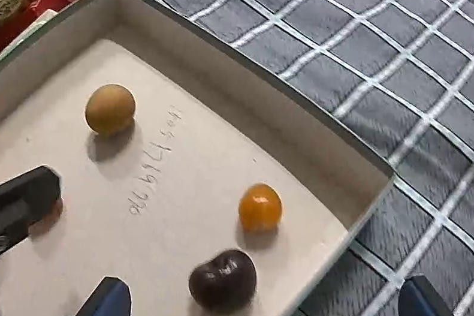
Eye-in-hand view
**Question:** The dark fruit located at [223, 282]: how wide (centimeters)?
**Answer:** About 2.8 cm.

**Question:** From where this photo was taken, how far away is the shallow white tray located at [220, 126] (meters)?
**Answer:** About 0.191 m.

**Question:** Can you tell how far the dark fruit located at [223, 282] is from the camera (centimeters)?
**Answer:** About 14.0 cm.

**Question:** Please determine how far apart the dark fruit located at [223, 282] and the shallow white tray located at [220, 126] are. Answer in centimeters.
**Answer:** About 8.5 cm.

